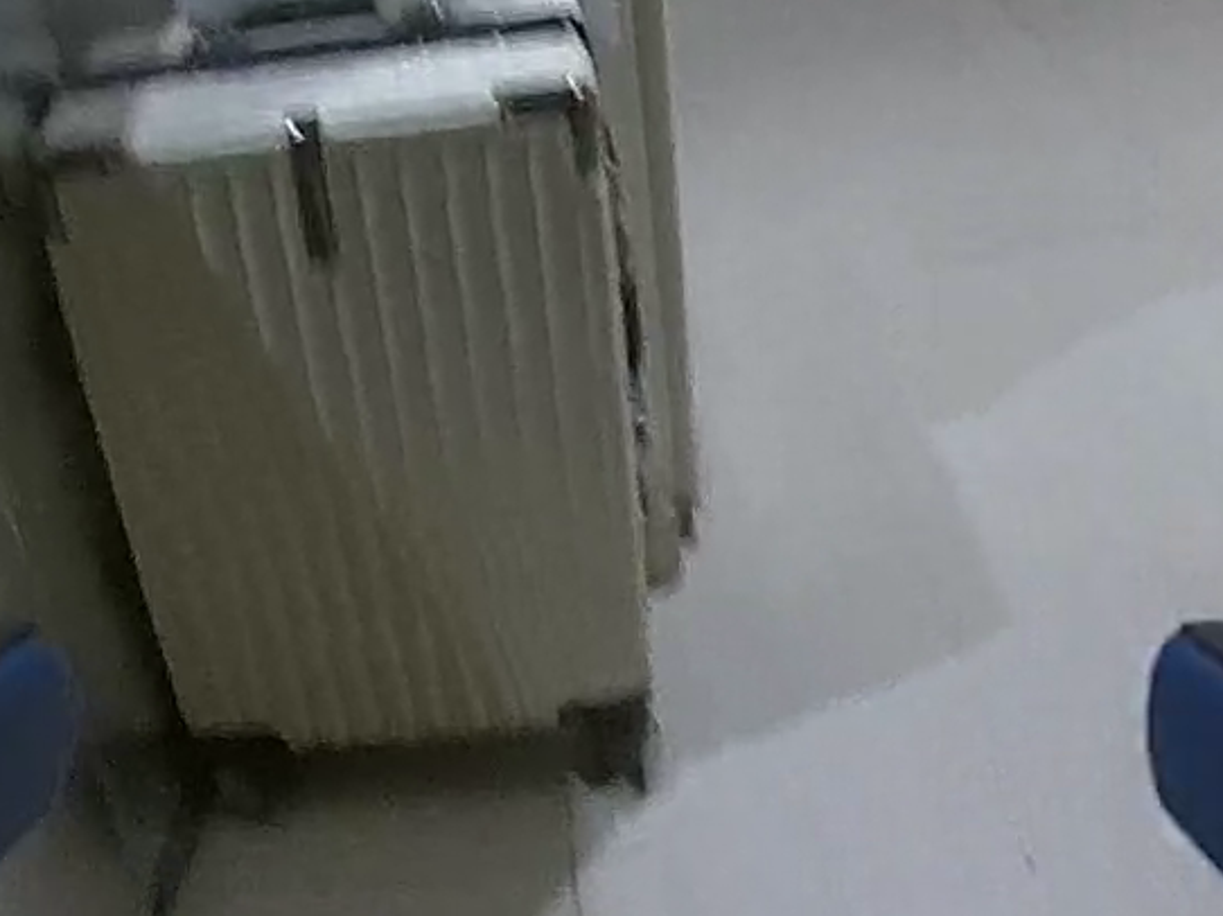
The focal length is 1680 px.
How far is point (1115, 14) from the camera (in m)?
2.477
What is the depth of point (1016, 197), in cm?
197.8
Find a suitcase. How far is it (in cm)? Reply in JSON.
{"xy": [328, 231], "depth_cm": 98.3}
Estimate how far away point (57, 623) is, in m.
0.953
